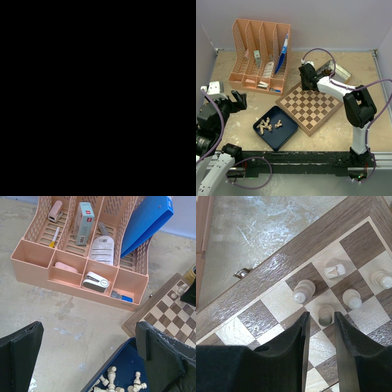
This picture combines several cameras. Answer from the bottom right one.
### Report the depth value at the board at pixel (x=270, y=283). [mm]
The camera is 173mm from the board at pixel (x=270, y=283).

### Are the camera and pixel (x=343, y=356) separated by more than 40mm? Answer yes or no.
yes

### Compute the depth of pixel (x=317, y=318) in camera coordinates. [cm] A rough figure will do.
Maybe 17cm.

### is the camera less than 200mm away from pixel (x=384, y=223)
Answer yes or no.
yes

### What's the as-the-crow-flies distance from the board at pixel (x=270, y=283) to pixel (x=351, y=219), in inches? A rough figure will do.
About 4in apart.

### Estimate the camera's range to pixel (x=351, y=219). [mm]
148mm or so.

